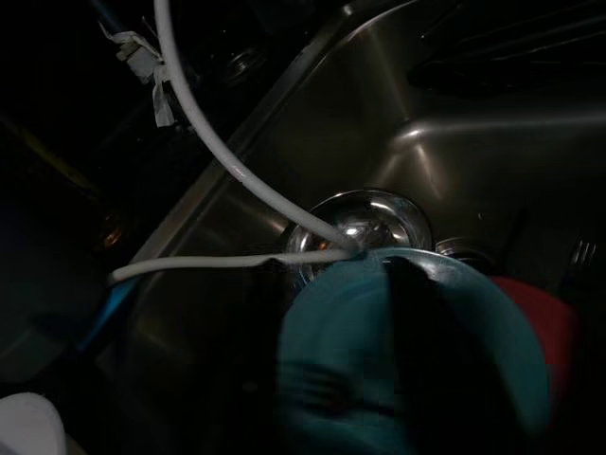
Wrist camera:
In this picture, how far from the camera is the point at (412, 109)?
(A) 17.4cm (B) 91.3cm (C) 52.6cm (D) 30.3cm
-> (C) 52.6cm
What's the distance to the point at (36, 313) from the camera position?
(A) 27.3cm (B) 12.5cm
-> (A) 27.3cm
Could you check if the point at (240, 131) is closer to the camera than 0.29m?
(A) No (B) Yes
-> (A) No
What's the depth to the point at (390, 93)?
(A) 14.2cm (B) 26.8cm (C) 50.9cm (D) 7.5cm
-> (C) 50.9cm
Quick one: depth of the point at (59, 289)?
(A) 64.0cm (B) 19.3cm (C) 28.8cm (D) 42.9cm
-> (C) 28.8cm
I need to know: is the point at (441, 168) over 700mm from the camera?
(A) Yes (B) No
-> (B) No
